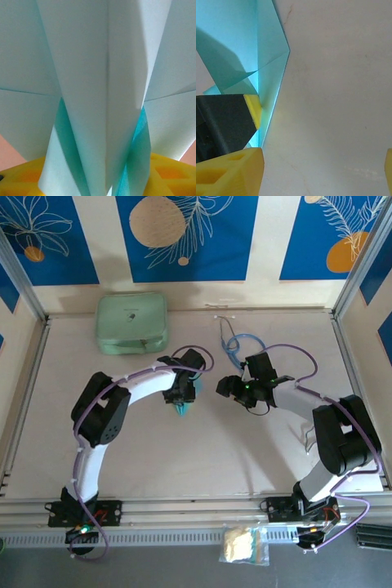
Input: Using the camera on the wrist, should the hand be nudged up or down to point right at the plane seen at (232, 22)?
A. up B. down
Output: A
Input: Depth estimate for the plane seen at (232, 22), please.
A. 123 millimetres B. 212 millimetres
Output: B
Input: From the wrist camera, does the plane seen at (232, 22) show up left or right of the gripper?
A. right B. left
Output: B
